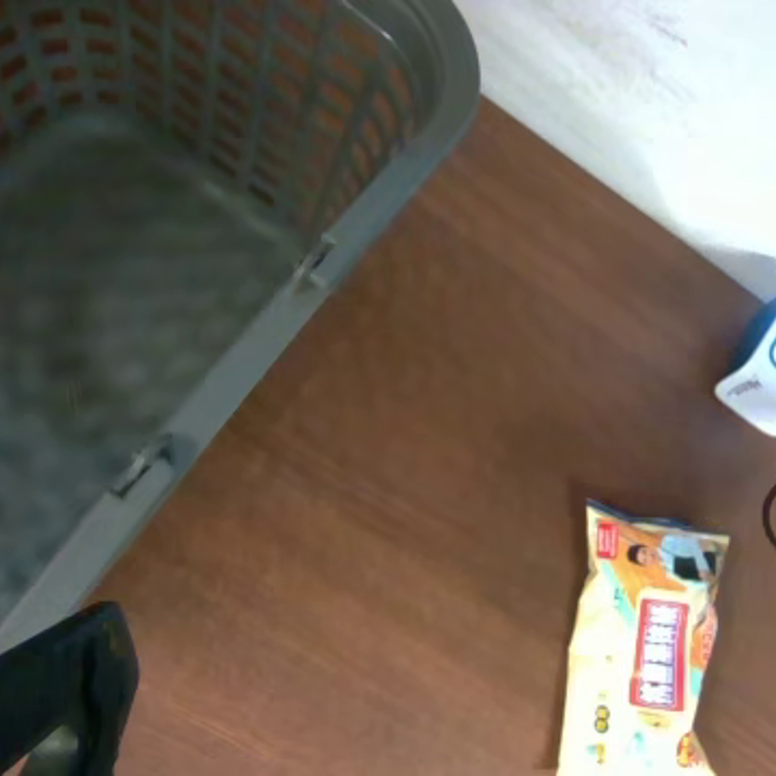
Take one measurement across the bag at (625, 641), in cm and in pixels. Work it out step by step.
Real span ≈ 11.7 cm
Opposite edges: (571, 638), (711, 647)
Span in pixels = sqrt((711 - 571)^2 + (647 - 638)^2) = 140 px
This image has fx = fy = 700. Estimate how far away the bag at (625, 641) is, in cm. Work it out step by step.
Depth = focal length * real span / span in pixels = 700 * 11.7 / 140 = 58.5 cm
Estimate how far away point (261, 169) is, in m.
0.52
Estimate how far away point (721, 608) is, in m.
0.63
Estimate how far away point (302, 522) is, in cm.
52.6
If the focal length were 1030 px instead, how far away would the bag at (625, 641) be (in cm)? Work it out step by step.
Depth = focal length * real span / span in pixels = 1030 * 11.7 / 140 = 86.1 cm
